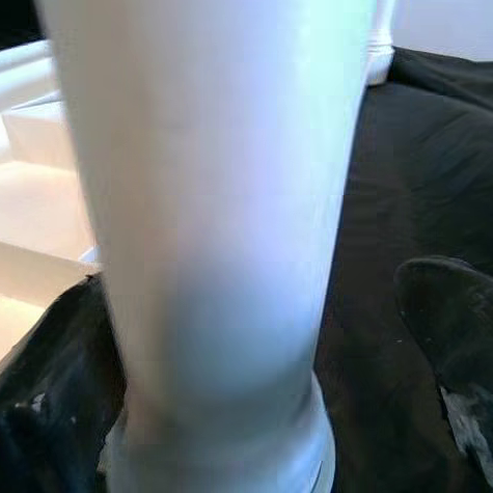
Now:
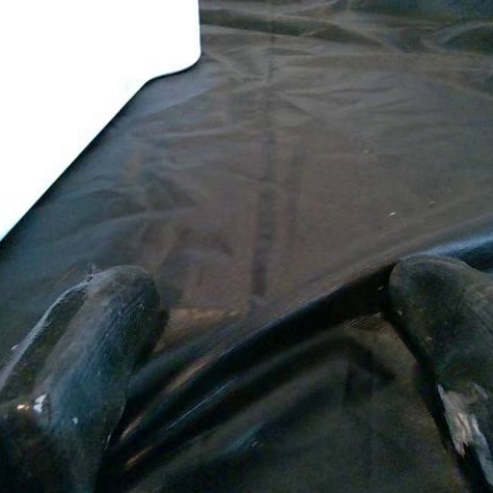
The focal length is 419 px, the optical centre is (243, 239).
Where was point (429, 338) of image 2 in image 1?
on the gripper
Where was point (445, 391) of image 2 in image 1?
on the gripper
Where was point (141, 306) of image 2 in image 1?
on the gripper
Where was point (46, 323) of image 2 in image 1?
on the gripper
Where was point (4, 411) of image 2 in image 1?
on the gripper
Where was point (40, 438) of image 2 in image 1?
on the gripper
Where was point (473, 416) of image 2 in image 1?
on the gripper
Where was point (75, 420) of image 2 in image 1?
on the gripper
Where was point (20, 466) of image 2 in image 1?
on the gripper
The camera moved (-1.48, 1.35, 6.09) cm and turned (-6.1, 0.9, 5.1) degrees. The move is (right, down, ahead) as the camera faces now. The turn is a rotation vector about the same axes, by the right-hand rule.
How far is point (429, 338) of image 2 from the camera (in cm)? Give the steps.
Match in image 1: it moves with the camera, so can't triangulate
Depth ≈ 8.4 cm
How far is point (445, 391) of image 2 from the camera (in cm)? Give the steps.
Match in image 1: it moves with the camera, so can't triangulate
Depth ≈ 7.8 cm
